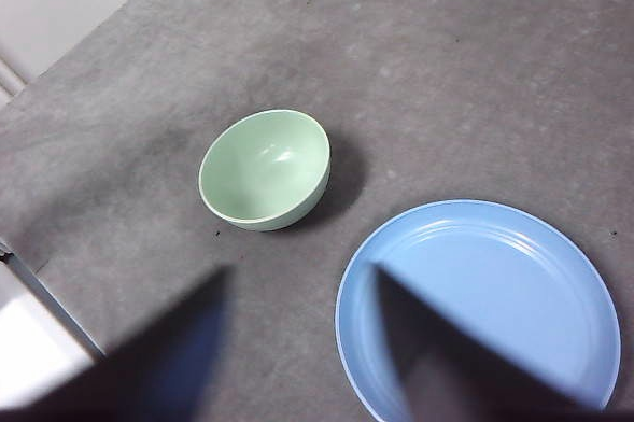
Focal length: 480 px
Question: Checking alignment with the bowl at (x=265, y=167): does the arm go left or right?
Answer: Left, no doubt.

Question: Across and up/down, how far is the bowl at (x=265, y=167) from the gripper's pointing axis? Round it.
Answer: You'd move 0.04 metres to the left and 0.12 metres down.

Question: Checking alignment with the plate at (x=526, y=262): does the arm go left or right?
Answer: Right, no doubt.

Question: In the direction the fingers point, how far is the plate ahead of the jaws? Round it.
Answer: 0.24 metres along the approach axis.

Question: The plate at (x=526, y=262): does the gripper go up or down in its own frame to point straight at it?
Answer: Move the gripper down.

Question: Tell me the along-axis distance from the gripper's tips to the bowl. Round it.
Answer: Approximately 0.38 metres.

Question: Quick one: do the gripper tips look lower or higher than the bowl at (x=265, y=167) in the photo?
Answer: In the photo, the gripper tips appear lower than the bowl at (x=265, y=167).

